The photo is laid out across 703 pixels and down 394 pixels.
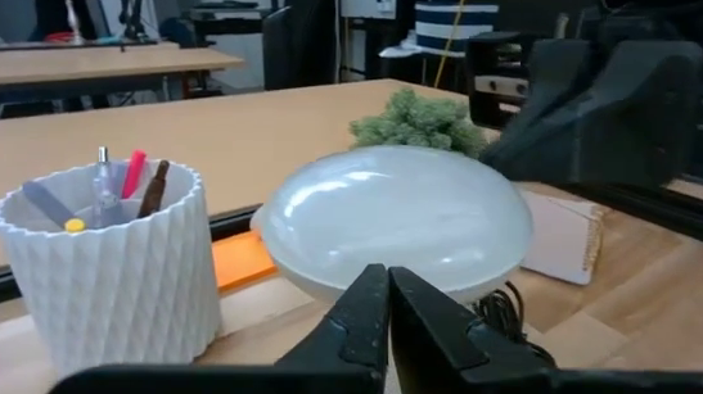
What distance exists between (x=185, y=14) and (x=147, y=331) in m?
3.158

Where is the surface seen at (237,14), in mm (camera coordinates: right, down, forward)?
(-833, -1323, 3032)

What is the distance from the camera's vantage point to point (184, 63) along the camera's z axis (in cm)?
210.6

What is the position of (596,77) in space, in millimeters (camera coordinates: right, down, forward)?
(109, -53, 189)

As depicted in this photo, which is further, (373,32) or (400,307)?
(373,32)

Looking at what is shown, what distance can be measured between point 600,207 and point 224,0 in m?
3.316

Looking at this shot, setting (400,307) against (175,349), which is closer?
(400,307)

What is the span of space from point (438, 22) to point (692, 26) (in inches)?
90.72

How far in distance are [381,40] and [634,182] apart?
4.300m

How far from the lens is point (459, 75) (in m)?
2.352

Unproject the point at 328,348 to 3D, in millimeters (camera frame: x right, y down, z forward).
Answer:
(-4, 23, 62)

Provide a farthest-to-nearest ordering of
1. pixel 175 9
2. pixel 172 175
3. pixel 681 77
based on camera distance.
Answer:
pixel 175 9 → pixel 172 175 → pixel 681 77

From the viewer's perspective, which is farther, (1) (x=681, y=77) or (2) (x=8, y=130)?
(2) (x=8, y=130)

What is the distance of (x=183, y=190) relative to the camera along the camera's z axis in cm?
28.8

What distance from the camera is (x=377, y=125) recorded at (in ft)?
1.454

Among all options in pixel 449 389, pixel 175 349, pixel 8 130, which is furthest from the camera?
pixel 8 130

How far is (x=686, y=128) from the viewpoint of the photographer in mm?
161

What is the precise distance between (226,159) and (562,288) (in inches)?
20.59

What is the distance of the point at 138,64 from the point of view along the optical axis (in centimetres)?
205.8

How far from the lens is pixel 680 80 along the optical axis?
6.15 inches

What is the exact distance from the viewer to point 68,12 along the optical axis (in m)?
2.644

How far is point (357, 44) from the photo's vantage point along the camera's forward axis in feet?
14.947

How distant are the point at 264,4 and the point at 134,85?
152.3cm
